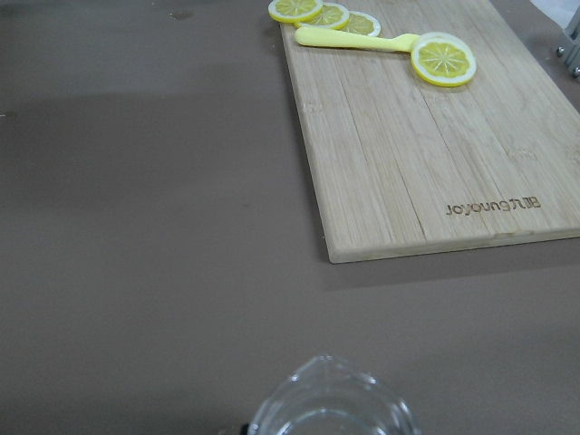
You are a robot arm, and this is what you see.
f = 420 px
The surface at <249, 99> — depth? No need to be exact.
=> About 39 cm
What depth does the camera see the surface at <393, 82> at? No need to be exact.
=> About 38 cm
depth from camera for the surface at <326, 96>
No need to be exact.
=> About 37 cm
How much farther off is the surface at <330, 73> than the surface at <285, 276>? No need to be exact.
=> About 10 cm
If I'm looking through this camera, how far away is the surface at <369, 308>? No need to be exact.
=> About 27 cm
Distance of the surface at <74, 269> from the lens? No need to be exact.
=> About 29 cm
